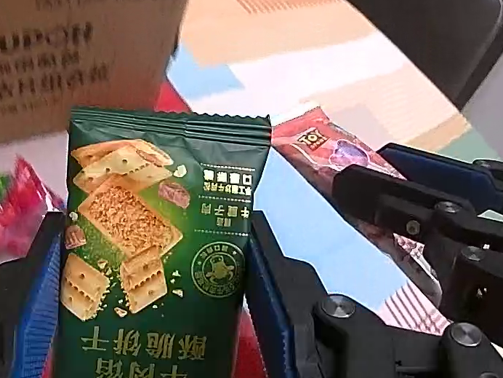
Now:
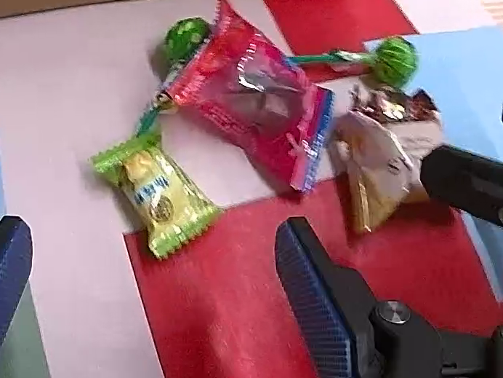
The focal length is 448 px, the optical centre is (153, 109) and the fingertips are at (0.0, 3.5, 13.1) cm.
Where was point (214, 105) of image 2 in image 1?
[15, 245]
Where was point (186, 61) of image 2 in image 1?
out of view
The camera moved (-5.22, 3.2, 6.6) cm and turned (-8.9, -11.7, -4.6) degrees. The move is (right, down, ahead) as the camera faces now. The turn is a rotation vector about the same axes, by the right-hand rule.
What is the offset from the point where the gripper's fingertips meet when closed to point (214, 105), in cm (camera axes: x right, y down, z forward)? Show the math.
In image 1: (15, 245)
Lens distortion: too large to triangulate
Depth ≈ 17.0 cm
Right of the camera = (x − centre x) × depth ÷ focal length = (214 − 153) × 17.0 ÷ 448 = 2.3 cm
Down from the camera = (y − centre y) × depth ÷ focal length = (105 − 109) × 17.0 ÷ 448 = -0.2 cm
From the fingertips = (right, down, depth) − fingertips = (2.3, -0.2, 17.0) − (0.0, 3.5, 13.1) = (2.3, -3.7, 3.9) cm
If I closed now, would that point be between the fingertips? no
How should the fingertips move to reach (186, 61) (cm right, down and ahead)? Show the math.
In image 1: out of view, so can't triangulate
Depth ≈ 16.4 cm
Right of the camera = (x − centre x) × depth ÷ focal length = (186 − 153) × 16.4 ÷ 448 = 1.2 cm
Down from the camera = (y − centre y) × depth ÷ focal length = (61 − 109) × 16.4 ÷ 448 = -1.8 cm
From the fingertips = (right, down, depth) − fingertips = (1.2, -1.8, 16.4) − (0.0, 3.5, 13.1) = (1.2, -5.3, 3.3) cm
If I closed now, would that point be between the fingertips? no
